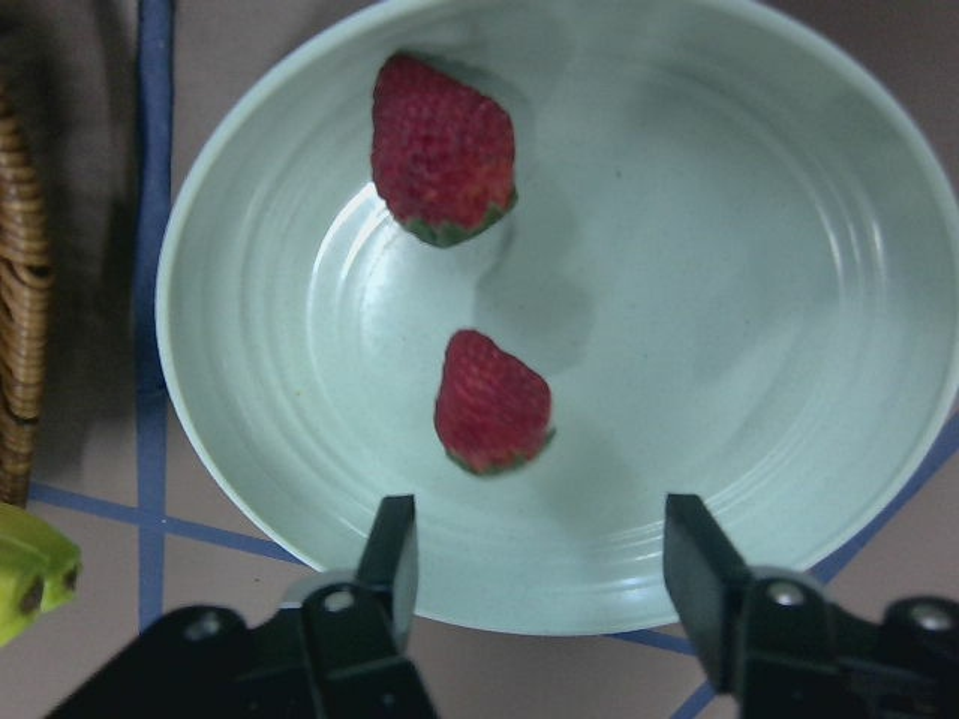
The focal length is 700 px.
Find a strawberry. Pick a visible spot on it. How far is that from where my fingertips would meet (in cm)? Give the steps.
Where the fingertips would meet: pixel (542, 527), depth ≈ 15.9 cm
Strawberry: pixel (441, 161), depth ≈ 13.9 cm
Forward = object depth - fingertip depth = 13.9 - 15.9 = -2.0 cm
Right of the fingertips ≈ -2.1 cm
Down from the fingertips ≈ -7.8 cm
Distance = √(forward² + right² + down²) = √((-2.0)² + (-2.1)² + (-7.8)²) = 8.3 cm
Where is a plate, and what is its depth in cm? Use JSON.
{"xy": [721, 262], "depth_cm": 17.3}
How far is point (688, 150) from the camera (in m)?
0.156
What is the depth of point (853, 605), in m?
0.262
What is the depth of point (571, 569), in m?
0.235
